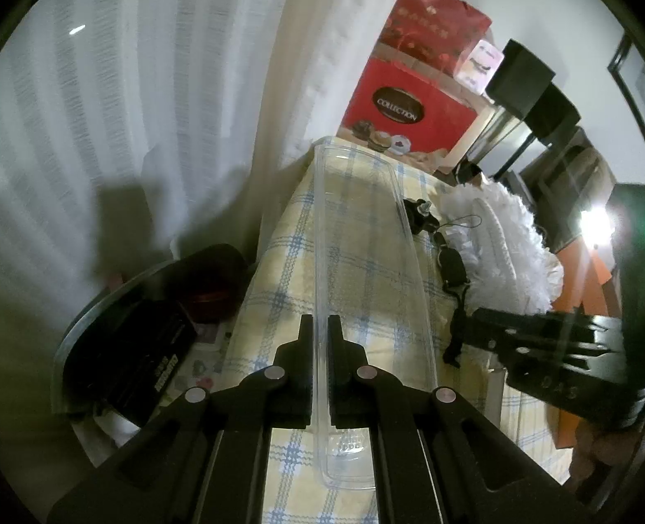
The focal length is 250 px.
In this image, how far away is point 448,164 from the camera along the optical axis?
626mm

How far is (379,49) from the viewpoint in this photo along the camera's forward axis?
0.394 metres

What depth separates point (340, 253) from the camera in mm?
185

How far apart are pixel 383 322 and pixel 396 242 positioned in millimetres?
74

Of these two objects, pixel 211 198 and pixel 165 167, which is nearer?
pixel 165 167

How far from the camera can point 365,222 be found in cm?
20.8

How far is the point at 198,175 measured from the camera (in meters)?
0.265

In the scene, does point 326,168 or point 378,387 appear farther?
point 326,168

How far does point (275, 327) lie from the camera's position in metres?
0.146

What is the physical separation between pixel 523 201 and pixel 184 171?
42.29 inches

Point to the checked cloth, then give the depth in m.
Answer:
(280, 257), 0.173 m

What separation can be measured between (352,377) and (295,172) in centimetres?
25.5

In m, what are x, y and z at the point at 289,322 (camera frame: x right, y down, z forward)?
(-0.020, 0.037, 0.150)

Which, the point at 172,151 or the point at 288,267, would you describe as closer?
the point at 288,267

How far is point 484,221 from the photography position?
0.670 ft

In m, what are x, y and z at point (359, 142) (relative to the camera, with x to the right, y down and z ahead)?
(0.086, -0.277, 0.540)

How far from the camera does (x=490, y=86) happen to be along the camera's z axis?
0.472 meters

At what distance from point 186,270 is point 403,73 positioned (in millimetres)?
525
